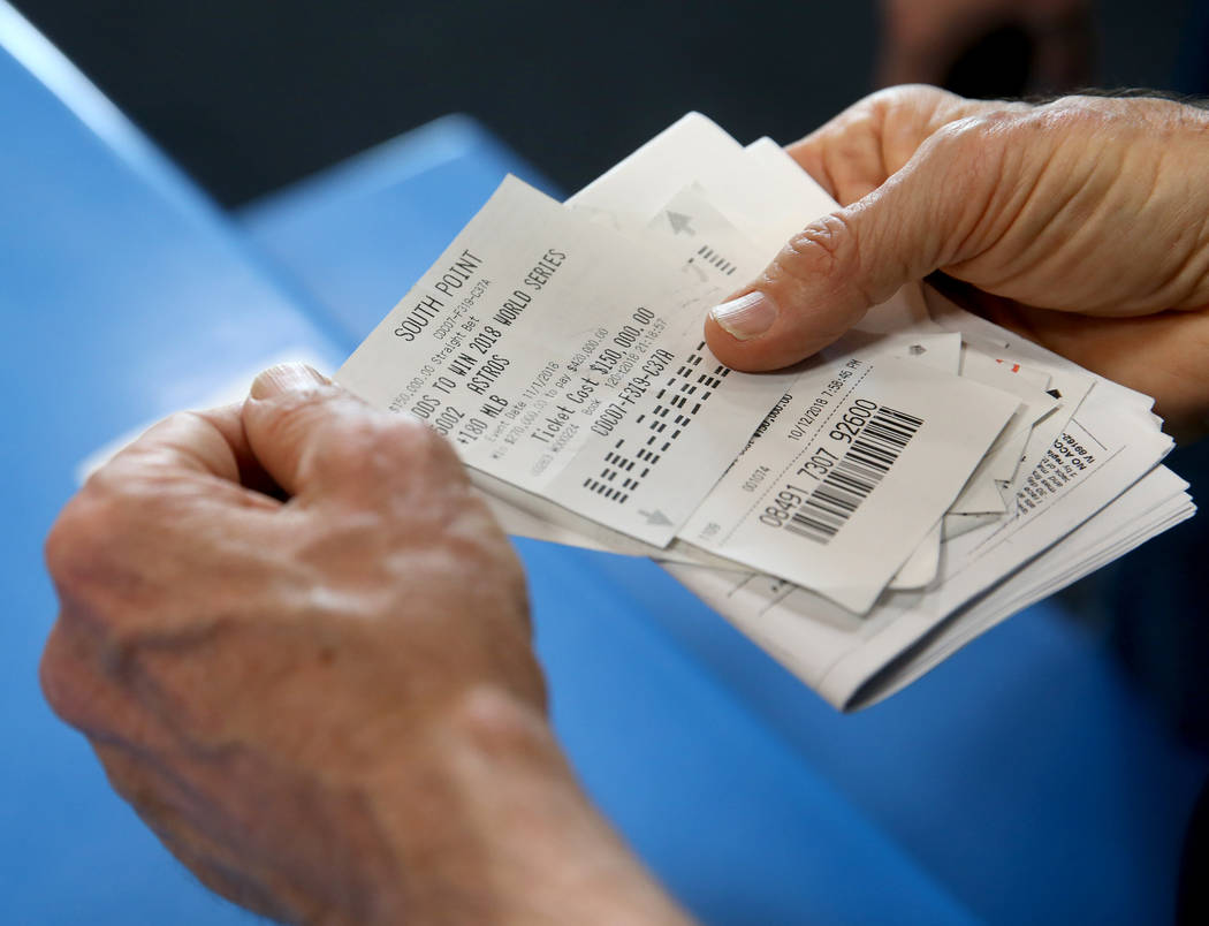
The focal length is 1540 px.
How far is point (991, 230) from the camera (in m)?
0.42
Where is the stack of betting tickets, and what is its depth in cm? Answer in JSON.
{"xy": [777, 458], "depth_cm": 38.7}
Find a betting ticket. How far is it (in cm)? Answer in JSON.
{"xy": [569, 366], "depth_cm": 39.4}
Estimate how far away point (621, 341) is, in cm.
40.2
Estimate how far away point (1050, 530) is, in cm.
37.7
